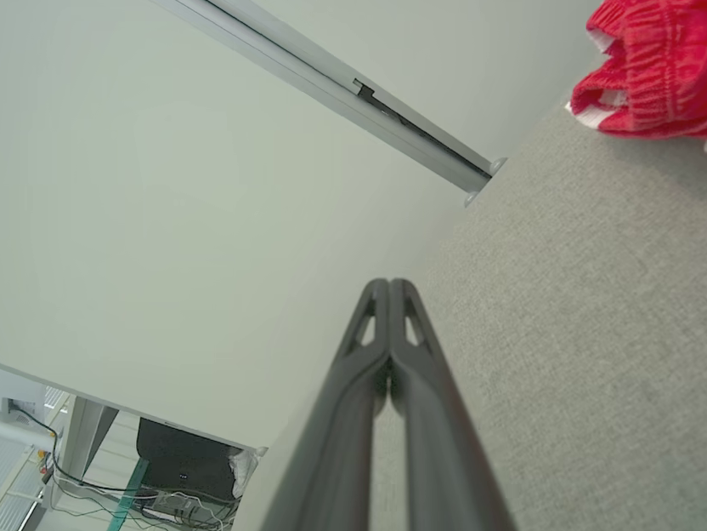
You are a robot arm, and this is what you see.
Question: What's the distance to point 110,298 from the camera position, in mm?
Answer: Approx. 916 mm

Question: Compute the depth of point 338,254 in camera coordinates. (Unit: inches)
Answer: Approx. 31.6 in

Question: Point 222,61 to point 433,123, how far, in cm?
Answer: Approx. 32.4 cm

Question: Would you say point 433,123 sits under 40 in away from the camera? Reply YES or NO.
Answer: YES

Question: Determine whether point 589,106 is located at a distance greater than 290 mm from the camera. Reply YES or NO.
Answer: NO

